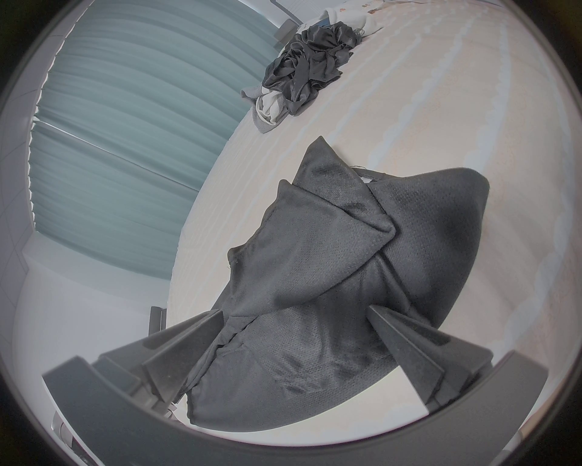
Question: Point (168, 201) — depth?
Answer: 1395 mm

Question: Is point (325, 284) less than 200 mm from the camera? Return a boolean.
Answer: true

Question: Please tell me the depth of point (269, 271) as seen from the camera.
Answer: 147 mm

